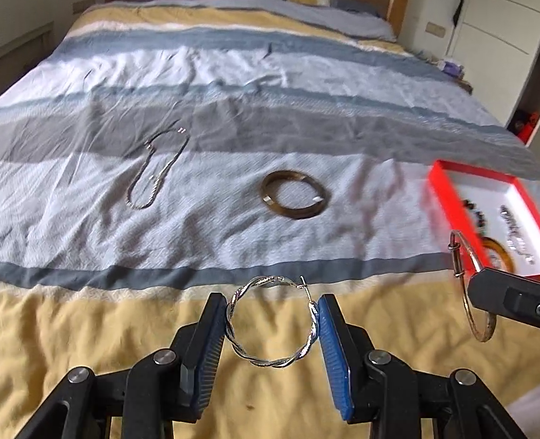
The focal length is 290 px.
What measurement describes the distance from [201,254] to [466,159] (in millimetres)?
524

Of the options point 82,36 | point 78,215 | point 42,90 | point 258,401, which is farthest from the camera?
point 82,36

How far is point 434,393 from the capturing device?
62 millimetres

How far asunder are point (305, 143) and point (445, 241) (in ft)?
0.79

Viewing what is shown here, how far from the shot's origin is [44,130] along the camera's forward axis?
39.2cm

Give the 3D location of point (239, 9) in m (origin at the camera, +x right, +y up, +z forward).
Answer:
(-0.144, 0.990, 1.119)

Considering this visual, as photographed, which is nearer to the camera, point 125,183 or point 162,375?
point 162,375

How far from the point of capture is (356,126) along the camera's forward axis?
1.635 feet

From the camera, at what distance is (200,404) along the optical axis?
68mm

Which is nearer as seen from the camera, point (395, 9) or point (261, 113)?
point (261, 113)

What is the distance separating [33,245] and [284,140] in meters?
0.36

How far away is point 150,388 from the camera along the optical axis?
0.207 ft

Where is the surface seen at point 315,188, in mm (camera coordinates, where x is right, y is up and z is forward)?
(55, 38, 353)

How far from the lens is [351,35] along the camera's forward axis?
1.24 metres

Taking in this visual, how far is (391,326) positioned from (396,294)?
0.119ft

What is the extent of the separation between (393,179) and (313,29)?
44.01 inches

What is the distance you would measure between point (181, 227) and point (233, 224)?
0.175 ft

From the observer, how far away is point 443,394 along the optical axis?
0.200 feet

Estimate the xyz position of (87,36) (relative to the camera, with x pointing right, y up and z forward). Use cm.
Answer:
(-75.3, 75.8, 86.1)

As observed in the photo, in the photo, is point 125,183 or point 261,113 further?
point 261,113

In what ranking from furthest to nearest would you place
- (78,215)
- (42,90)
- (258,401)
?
(42,90)
(78,215)
(258,401)

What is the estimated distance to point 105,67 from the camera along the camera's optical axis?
62.5 cm

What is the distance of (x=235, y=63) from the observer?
67.9 centimetres
